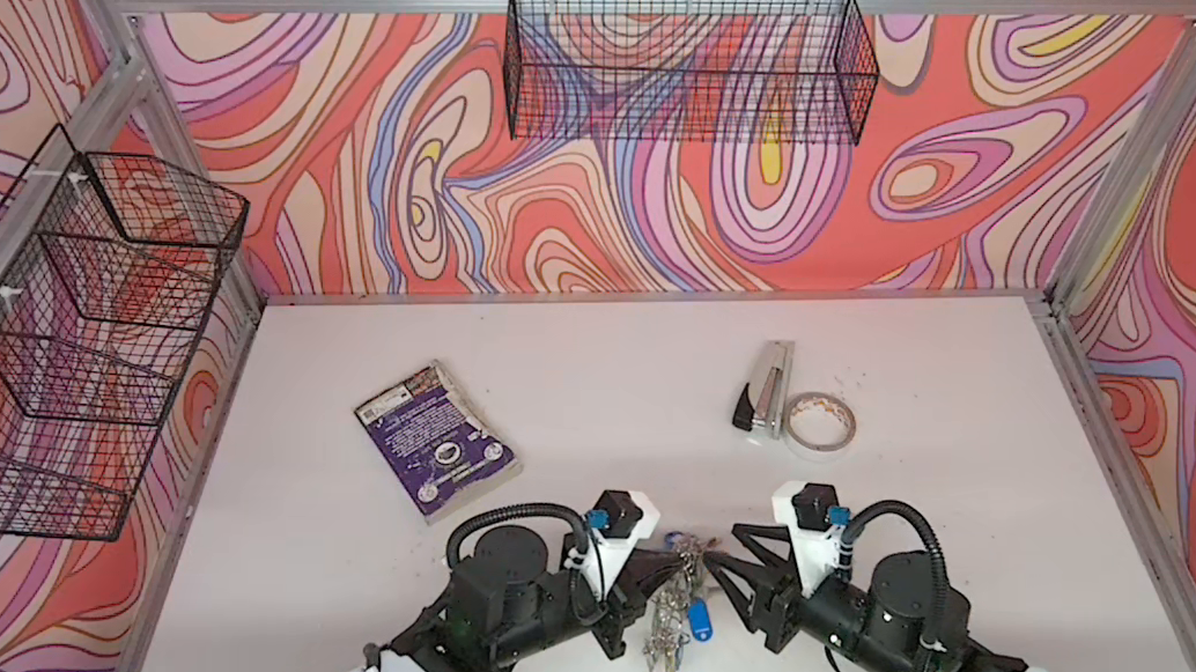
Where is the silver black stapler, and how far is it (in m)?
(761, 406), 1.091 m
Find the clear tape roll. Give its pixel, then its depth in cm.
(818, 420), 109.7 cm
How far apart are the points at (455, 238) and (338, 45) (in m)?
0.30
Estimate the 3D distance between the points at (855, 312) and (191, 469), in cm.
94.7
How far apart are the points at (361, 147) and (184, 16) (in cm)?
23.6
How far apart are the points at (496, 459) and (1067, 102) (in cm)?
83.3
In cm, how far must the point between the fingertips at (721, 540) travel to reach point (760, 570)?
7.7
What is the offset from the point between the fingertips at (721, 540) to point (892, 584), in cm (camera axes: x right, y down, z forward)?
11.1, 0.3, -15.8
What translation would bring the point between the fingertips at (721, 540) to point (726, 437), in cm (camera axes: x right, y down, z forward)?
4.0, -7.7, 29.2
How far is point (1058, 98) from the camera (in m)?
1.05
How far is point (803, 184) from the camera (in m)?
1.16
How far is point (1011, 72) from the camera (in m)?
1.03
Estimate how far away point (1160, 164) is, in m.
1.07
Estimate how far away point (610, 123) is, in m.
1.08
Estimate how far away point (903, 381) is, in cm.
115.3
